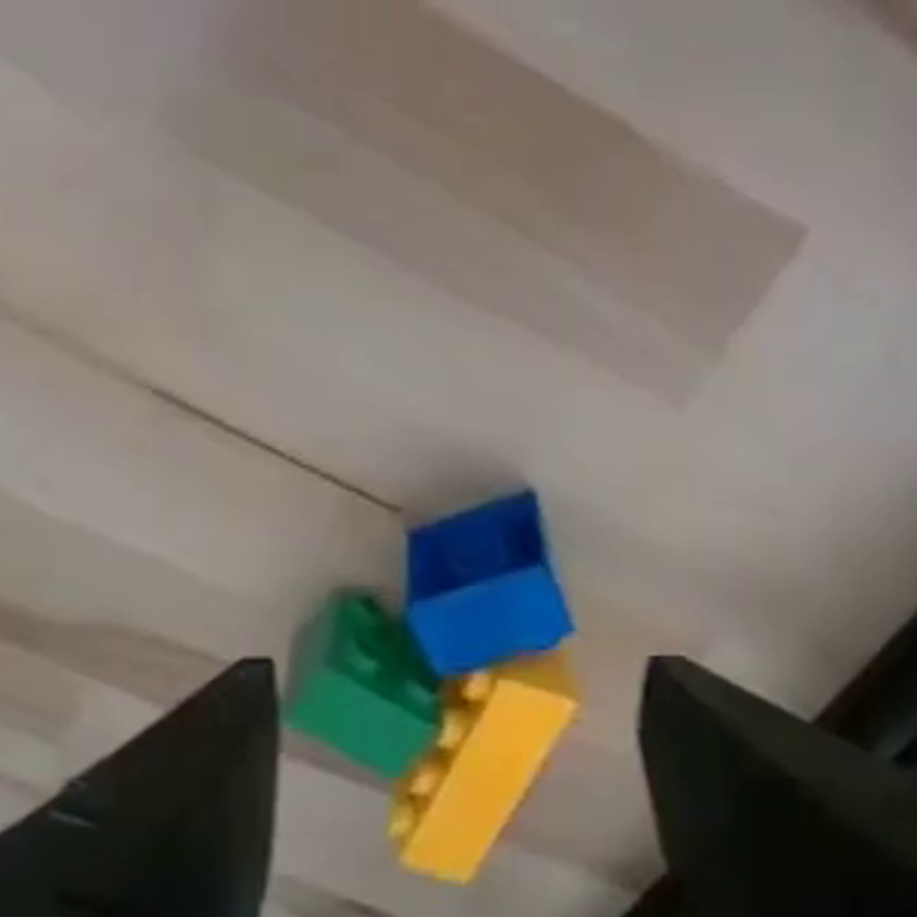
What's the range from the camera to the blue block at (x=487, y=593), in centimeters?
20.4 centimeters

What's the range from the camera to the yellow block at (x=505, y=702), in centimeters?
21.7 centimeters

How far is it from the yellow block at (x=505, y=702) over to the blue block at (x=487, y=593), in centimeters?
2.9 centimeters

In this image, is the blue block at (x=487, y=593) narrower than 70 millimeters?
Yes

